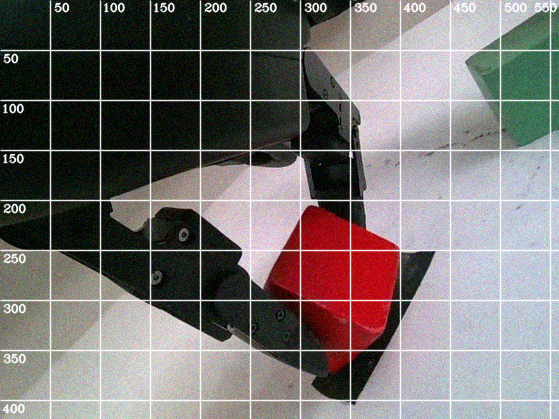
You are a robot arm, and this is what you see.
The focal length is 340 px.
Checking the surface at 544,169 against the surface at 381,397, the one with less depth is the surface at 381,397.
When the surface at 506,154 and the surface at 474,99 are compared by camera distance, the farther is the surface at 474,99.
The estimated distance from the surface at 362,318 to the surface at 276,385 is 2.9 in.
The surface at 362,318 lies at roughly 4.7 in from the camera.
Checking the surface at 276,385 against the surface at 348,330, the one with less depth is the surface at 348,330.
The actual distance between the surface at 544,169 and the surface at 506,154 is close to 1.1 in.
